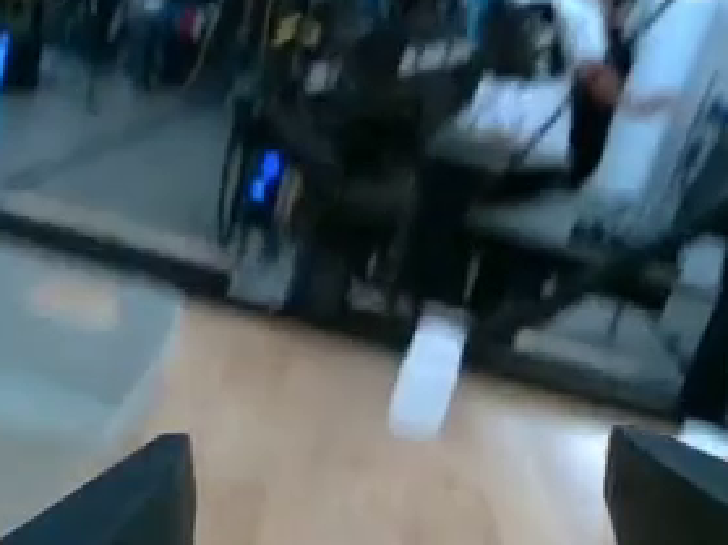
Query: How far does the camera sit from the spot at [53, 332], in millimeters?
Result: about 498 mm
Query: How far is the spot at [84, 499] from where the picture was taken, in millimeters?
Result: about 81 mm
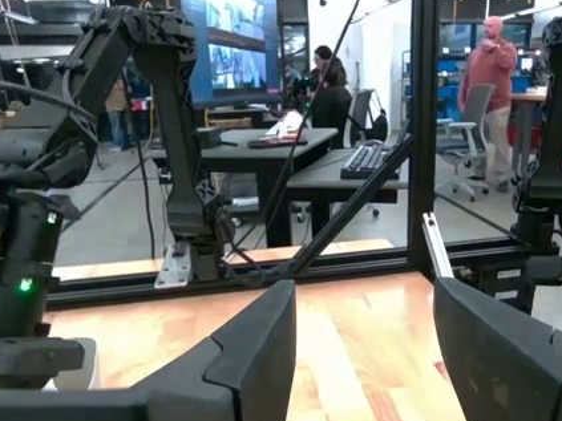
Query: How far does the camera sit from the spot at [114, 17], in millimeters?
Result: about 479 mm
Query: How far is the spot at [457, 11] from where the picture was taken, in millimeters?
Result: about 4846 mm
